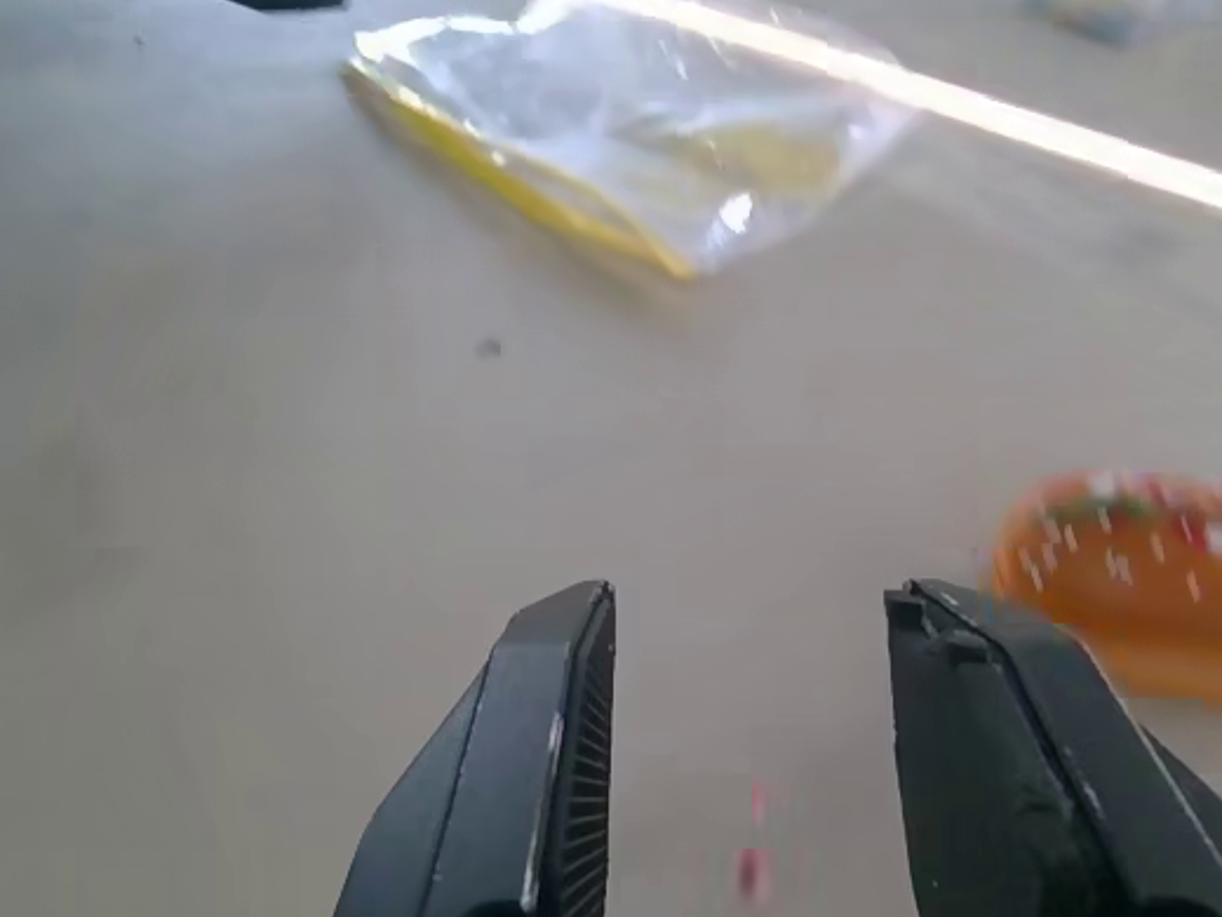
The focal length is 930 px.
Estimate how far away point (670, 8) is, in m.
0.46
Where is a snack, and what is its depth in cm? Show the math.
Position in the image: (1183, 584)
Edge pixels: (1167, 698), (1194, 483)
Span in the image = √((1194 - 1167)² + (698 - 483)²) = 217 px
True span ≈ 4.9 cm
Depth = focal length · true span / span in the image = 930 · 4.9 / 217 = 21.0 cm
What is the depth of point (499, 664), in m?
0.07
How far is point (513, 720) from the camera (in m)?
0.07
